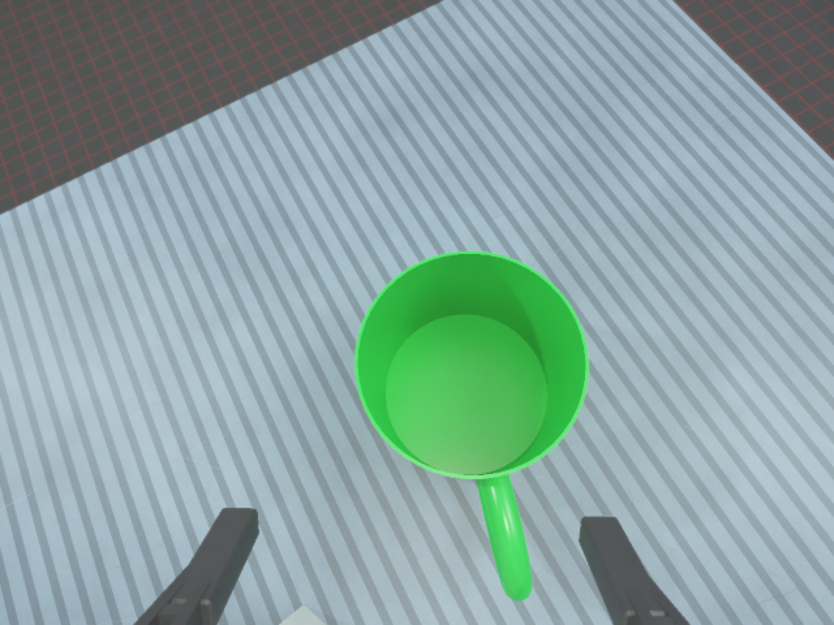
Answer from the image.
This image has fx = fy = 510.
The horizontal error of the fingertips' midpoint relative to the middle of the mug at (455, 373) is 5 centimetres.
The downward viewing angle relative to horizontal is 71°.
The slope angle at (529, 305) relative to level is 89°.
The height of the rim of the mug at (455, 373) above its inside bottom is 7 centimetres.
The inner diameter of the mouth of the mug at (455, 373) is 8 centimetres.
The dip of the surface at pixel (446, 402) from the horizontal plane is 0°.
